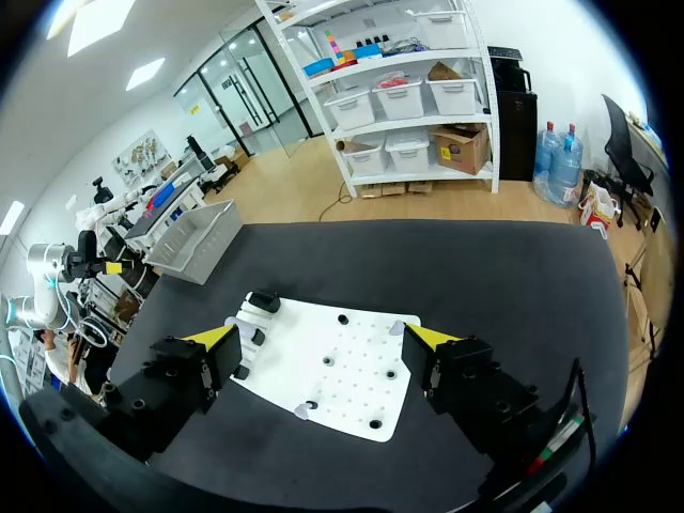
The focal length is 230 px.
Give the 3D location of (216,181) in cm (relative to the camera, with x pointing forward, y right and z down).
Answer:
(347.6, -196.0, -119.1)

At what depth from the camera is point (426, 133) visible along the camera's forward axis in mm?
1330

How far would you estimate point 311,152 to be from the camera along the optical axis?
2947 mm

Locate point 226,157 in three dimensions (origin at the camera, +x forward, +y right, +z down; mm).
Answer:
(3561, -1862, -1664)

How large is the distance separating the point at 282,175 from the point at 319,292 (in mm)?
2674

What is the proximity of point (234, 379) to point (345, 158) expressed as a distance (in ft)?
5.331

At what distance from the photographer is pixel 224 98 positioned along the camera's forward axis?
316.2cm

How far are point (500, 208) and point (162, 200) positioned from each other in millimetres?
2744

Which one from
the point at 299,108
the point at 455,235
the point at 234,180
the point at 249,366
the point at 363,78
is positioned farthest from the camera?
the point at 234,180

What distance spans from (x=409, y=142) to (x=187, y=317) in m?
1.537

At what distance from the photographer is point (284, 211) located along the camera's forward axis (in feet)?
6.953

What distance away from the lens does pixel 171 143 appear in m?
3.371

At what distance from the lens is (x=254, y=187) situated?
113.04 inches

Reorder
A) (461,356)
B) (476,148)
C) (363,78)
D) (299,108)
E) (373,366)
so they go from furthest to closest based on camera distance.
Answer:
(299,108), (363,78), (476,148), (373,366), (461,356)

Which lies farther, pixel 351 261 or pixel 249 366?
pixel 351 261

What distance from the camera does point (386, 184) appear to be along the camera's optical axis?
1725 millimetres

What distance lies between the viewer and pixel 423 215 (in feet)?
4.646

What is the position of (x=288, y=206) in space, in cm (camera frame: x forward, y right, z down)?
(215.9, -39.8, -41.5)

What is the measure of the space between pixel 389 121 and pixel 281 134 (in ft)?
9.395

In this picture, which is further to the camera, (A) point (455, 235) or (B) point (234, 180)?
(B) point (234, 180)

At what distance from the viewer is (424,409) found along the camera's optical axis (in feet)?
0.592

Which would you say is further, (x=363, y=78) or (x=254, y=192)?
(x=254, y=192)

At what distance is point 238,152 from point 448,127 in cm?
376.2
